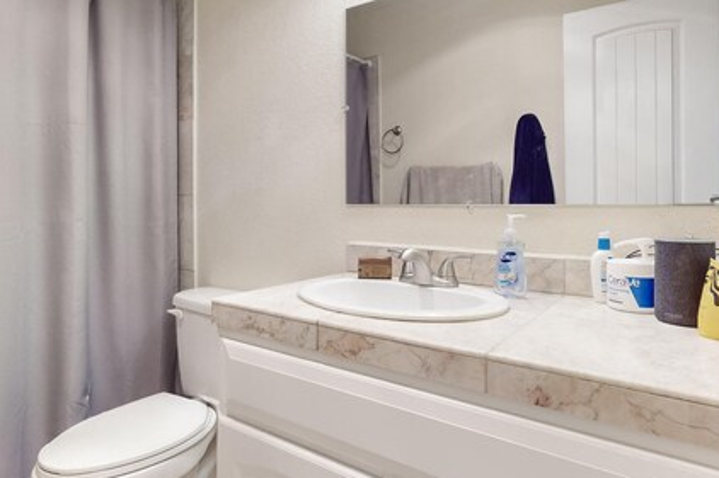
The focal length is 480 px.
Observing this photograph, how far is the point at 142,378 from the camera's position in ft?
5.76

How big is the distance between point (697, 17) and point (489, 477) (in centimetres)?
100

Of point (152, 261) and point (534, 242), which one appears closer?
point (534, 242)

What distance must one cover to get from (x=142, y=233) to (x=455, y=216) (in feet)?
3.80

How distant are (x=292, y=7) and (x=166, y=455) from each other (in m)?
1.41

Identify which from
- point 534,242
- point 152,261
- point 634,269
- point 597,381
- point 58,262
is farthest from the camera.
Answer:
point 152,261

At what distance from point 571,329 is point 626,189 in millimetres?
435

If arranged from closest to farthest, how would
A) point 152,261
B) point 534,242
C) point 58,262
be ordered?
point 534,242 < point 58,262 < point 152,261

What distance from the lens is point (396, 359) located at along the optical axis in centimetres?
81

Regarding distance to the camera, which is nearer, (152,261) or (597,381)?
(597,381)

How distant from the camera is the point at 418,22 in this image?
1.36m

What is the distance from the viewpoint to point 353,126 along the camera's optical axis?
4.85 feet

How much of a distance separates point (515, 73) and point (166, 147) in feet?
4.25

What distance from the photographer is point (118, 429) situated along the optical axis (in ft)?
4.25

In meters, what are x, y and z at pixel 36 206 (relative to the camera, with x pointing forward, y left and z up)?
(1.43, 1.04, 0.10)

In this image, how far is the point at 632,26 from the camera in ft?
3.67

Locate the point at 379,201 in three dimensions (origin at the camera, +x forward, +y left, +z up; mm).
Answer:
(1460, -50, 117)

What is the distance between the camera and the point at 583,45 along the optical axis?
1172 mm

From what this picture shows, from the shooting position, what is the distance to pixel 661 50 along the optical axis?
1100 millimetres

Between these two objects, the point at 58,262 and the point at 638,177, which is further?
the point at 58,262

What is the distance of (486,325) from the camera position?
35.4 inches

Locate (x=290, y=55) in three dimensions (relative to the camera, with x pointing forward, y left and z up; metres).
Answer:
(1.58, 0.24, 0.63)

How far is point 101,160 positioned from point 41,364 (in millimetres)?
711
